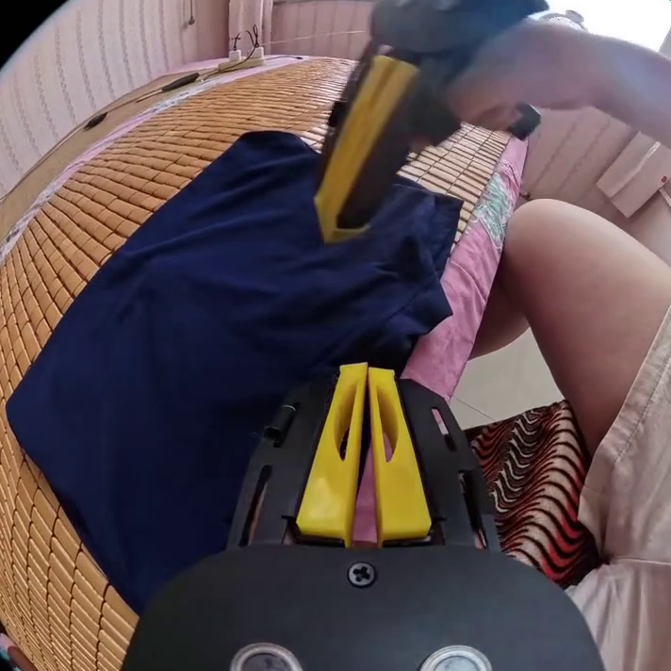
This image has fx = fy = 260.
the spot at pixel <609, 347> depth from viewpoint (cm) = 16.2
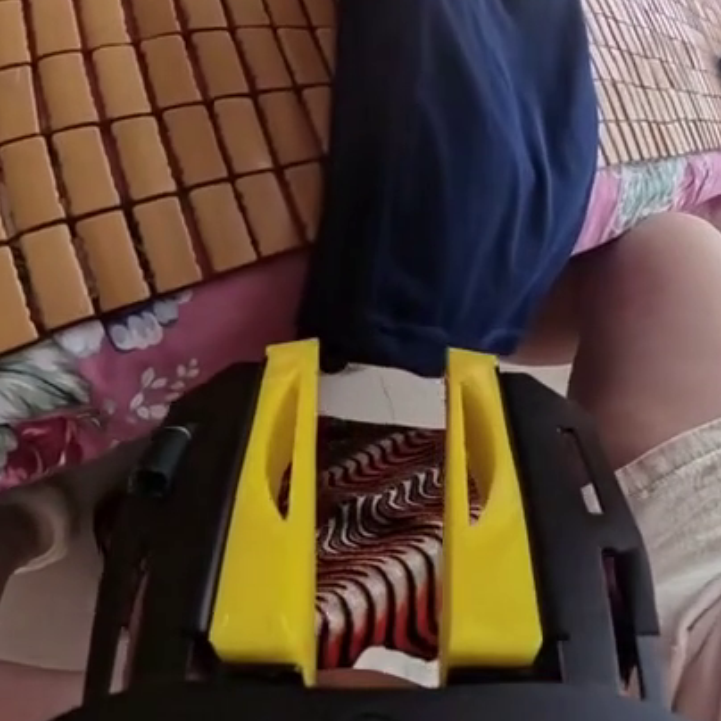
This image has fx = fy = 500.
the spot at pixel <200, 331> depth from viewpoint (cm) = 23.6
